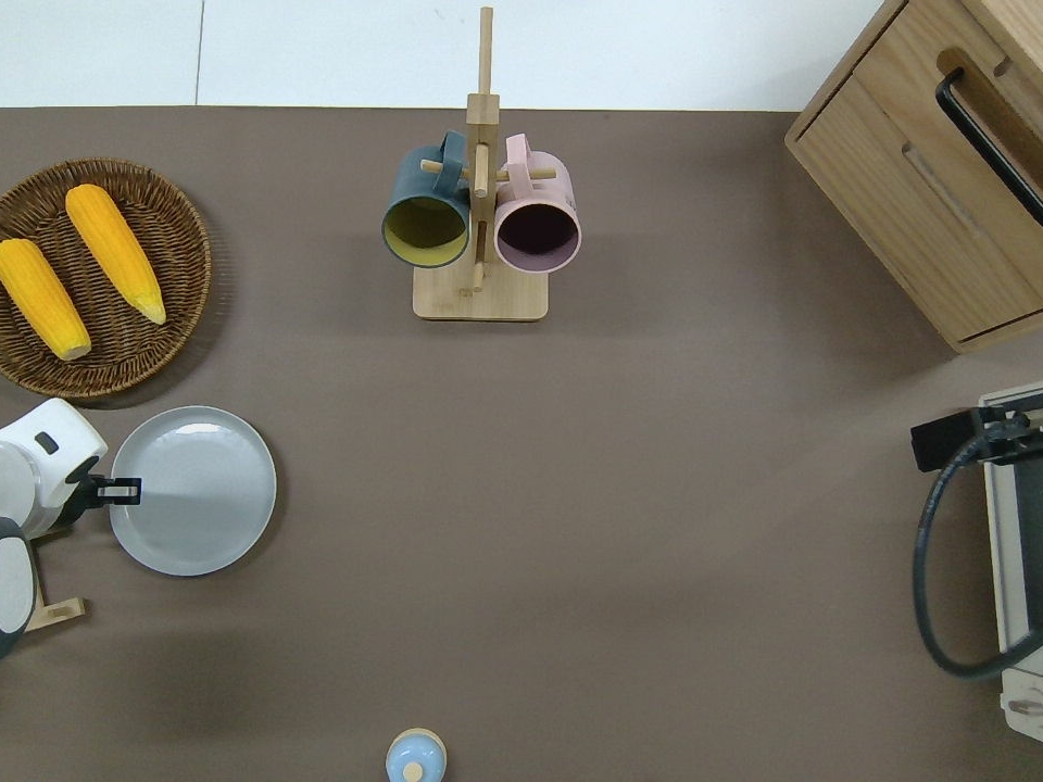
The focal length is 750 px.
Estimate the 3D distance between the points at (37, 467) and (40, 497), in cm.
2.5
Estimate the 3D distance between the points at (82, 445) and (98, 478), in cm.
14.2
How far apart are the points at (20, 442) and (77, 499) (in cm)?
8.5
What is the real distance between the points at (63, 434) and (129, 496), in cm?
12.9
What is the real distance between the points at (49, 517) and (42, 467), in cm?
4.9
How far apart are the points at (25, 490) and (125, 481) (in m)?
0.15
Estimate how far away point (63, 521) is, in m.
0.69
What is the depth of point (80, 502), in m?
0.70
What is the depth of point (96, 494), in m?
0.72
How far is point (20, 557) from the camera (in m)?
0.56
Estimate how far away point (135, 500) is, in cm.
75.0
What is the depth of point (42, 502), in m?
0.62
